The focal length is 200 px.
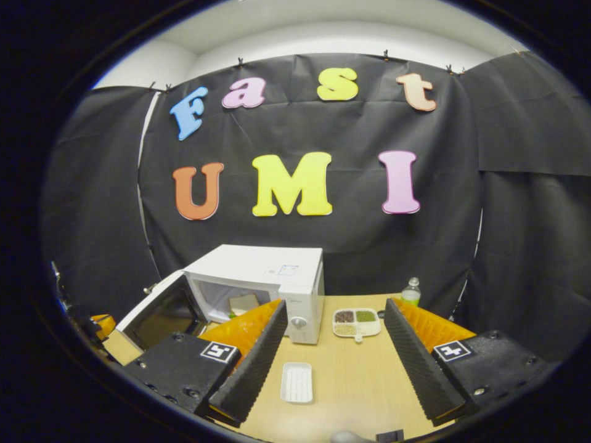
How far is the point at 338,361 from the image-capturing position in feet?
1.326

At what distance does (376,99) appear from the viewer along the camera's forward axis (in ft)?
2.257

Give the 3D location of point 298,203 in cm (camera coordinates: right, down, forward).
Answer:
(1.2, -8.9, 86.7)

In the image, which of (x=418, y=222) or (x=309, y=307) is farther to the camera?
(x=418, y=222)

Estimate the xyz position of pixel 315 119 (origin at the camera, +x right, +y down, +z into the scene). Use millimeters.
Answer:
(72, -520, 781)

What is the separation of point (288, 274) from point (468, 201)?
84.9 cm

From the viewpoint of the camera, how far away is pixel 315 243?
0.873m

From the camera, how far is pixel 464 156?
60.6 cm

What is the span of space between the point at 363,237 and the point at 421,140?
0.564m

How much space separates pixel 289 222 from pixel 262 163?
328 millimetres

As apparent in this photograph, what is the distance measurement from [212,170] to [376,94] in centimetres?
88.4

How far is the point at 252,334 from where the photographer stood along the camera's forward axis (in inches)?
3.72

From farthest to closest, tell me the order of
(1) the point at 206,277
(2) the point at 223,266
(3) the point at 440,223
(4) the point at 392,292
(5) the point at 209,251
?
(5) the point at 209,251
(4) the point at 392,292
(3) the point at 440,223
(2) the point at 223,266
(1) the point at 206,277

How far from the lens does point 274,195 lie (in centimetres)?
88.0

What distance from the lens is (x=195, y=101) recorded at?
82.3cm

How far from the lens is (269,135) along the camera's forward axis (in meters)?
0.831

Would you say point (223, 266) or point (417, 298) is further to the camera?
point (223, 266)

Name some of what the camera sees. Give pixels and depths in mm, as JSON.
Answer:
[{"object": "microwave", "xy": [268, 276], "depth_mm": 514}, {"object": "sandwich", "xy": [243, 302], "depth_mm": 620}]
